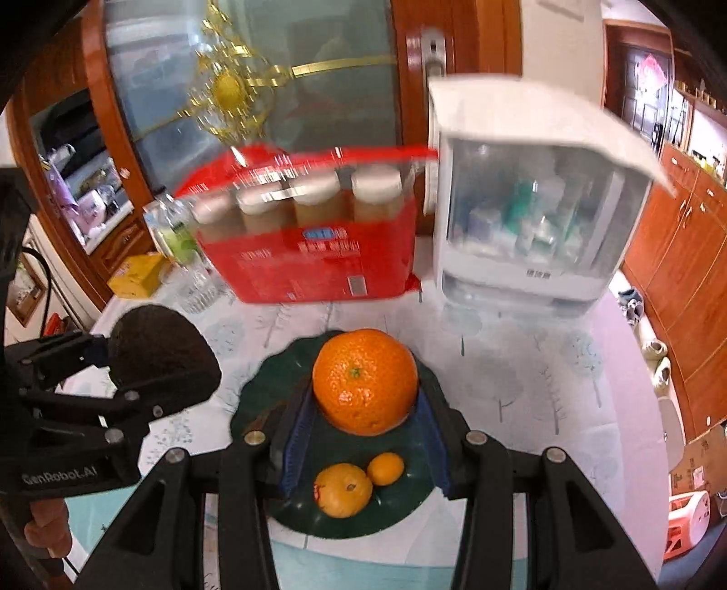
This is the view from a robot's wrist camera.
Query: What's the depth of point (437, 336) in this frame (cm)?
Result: Approximately 36.0 centimeters
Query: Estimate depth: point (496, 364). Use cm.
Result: Approximately 32.1 centimeters
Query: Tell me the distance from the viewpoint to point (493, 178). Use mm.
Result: Approximately 243 millimeters
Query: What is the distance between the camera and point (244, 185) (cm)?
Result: Approximately 27.7 centimeters
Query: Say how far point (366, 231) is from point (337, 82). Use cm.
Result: Approximately 29.0 centimeters
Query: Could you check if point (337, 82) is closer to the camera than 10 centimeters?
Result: Nope
